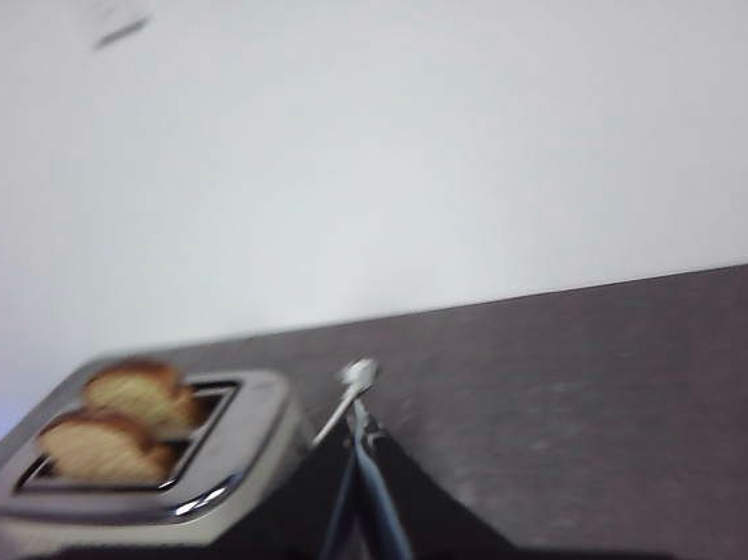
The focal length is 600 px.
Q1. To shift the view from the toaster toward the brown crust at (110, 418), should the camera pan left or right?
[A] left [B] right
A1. [A]

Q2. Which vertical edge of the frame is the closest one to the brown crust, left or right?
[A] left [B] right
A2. [A]

